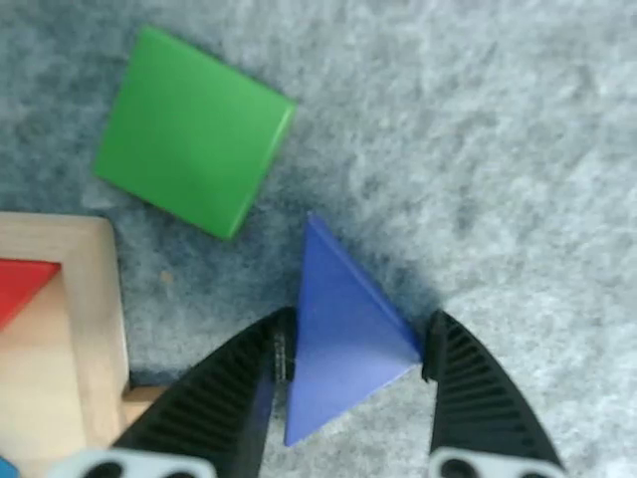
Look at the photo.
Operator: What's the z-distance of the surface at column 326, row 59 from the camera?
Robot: 10.2 cm
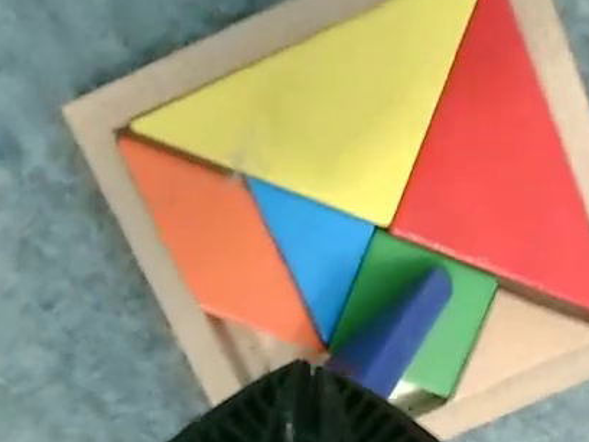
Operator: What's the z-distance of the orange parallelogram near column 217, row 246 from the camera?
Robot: 16.9 cm
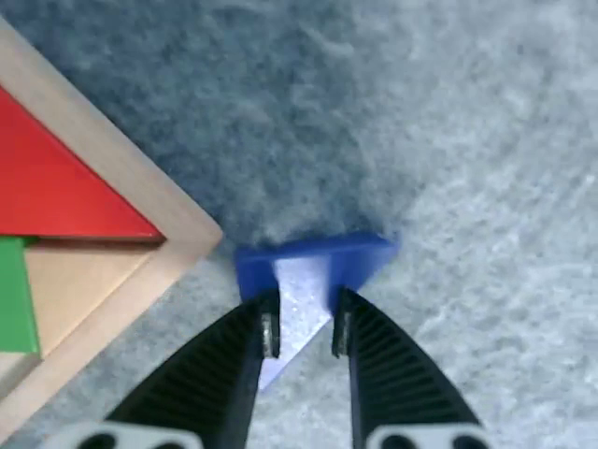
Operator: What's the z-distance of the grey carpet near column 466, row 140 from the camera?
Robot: 11.3 cm
